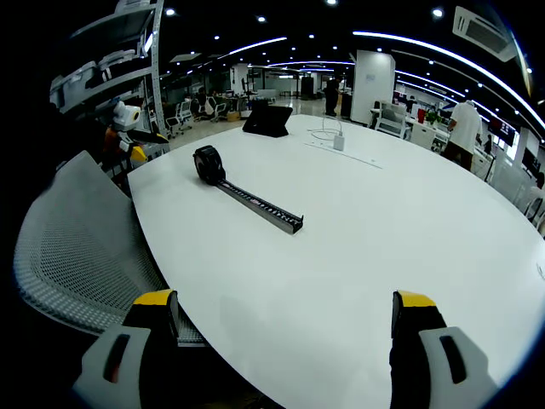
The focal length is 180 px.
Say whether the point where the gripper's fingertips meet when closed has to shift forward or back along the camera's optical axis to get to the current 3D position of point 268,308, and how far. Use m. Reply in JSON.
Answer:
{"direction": "forward", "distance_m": 0.064}

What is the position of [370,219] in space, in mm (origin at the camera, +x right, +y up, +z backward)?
(172, -18, -309)

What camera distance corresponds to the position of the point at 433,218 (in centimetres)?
30.5

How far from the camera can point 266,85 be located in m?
5.361

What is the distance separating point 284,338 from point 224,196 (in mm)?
295

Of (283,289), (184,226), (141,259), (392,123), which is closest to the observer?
(283,289)

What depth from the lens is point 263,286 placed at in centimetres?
21.3

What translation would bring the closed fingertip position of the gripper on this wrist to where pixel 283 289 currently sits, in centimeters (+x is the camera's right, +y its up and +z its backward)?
(0.1, -3.8, -8.6)

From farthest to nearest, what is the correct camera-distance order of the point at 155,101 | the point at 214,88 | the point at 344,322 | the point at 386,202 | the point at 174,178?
the point at 214,88 > the point at 155,101 > the point at 174,178 > the point at 386,202 > the point at 344,322

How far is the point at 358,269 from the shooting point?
0.747ft

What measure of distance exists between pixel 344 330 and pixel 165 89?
23.105 feet

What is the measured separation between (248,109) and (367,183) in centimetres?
519.0

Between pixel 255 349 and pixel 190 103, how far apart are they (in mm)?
5658

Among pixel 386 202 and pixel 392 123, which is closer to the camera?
pixel 386 202

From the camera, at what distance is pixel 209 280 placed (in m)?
0.217

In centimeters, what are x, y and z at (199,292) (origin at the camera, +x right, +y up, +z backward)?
(-10.4, -10.8, -20.2)

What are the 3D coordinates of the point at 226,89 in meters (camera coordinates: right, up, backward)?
(-1.884, 4.233, -5.188)

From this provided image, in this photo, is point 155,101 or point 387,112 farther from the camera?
point 387,112

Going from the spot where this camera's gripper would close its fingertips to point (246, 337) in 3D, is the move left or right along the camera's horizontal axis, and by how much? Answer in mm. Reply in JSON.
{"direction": "left", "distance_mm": 40}

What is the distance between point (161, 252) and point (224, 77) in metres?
7.094

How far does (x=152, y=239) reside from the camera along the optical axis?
270mm

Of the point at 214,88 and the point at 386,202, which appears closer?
the point at 386,202

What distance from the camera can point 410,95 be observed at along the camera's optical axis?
3.973 metres

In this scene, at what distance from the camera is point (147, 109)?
1.102m

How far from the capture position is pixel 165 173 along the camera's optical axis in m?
0.482

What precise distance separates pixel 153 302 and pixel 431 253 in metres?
0.382

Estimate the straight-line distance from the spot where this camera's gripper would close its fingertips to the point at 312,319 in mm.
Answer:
90
